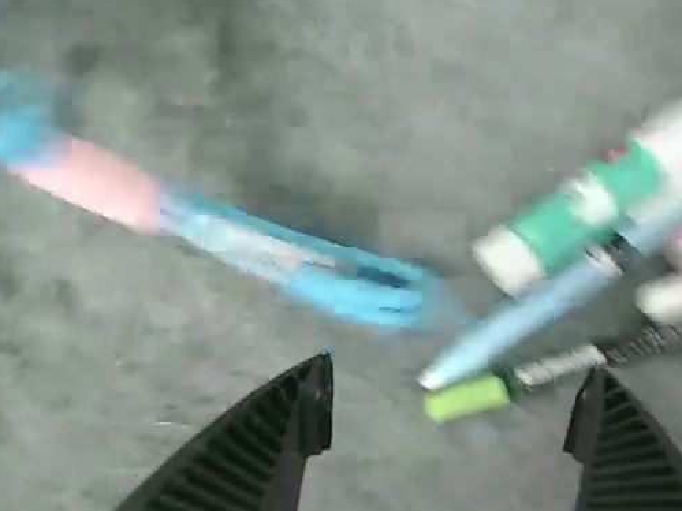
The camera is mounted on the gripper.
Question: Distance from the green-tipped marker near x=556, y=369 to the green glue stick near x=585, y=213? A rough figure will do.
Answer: 5 centimetres.

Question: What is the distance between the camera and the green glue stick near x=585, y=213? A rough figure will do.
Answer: 19 centimetres.

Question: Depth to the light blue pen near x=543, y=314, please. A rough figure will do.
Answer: 19 centimetres.

